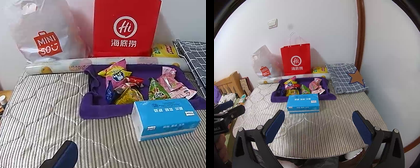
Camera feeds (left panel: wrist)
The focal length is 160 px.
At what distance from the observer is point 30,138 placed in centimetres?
37.4

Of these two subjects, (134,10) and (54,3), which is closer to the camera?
(54,3)

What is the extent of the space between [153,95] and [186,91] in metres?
0.108

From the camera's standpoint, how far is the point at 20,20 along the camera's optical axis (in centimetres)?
46.9

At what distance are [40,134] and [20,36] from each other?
0.354m

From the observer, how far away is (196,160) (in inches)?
12.03

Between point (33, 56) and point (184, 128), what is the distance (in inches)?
21.80

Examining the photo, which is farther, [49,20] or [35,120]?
[49,20]

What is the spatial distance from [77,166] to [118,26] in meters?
0.464

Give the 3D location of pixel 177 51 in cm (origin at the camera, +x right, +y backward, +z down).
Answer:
(32.9, -66.9, -15.4)

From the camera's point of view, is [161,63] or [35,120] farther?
[161,63]

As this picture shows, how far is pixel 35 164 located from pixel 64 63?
0.353 metres

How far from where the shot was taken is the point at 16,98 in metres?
0.490

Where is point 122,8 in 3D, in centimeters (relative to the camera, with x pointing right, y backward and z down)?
(5.6, -51.7, -25.9)

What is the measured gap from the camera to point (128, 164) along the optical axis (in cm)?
31.8

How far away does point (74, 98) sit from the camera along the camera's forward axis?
49.0 cm

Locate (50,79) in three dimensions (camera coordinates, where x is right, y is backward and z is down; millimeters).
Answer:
(-191, -572, -20)

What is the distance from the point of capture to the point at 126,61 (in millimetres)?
581

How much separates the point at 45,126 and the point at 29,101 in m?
0.126

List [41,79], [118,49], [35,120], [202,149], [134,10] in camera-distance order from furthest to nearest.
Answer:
[118,49] → [41,79] → [134,10] → [35,120] → [202,149]

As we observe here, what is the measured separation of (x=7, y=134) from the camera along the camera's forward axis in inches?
14.84

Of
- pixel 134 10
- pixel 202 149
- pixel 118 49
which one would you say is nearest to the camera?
pixel 202 149

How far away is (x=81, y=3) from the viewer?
1.990 feet
